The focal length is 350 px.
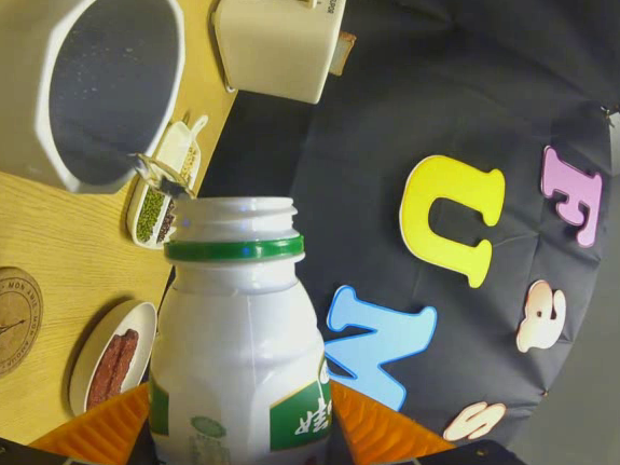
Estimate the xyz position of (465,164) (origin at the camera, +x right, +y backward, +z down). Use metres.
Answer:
(0.357, -0.736, -0.174)

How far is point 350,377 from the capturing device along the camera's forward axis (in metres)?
0.70

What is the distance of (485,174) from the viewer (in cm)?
74.2

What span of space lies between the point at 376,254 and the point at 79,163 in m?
0.66

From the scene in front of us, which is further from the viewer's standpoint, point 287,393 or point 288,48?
point 288,48

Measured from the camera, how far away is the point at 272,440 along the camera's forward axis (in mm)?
82

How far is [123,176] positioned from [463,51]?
951 millimetres

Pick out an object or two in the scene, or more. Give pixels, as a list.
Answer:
- green neck ring (236, 250)

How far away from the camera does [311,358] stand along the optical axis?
0.308ft

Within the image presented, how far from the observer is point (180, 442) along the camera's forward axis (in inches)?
3.19

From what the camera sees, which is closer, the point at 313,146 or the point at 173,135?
the point at 173,135

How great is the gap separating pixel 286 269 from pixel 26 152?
0.253 ft

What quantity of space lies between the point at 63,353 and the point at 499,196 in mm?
867

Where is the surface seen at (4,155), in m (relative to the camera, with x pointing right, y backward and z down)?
(-0.079, -0.065, -0.025)

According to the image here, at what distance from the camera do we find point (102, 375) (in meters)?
0.28

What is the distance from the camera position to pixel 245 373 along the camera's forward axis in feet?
0.27

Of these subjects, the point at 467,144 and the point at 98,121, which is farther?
the point at 467,144

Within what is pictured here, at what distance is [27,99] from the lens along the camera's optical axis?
0.05 metres
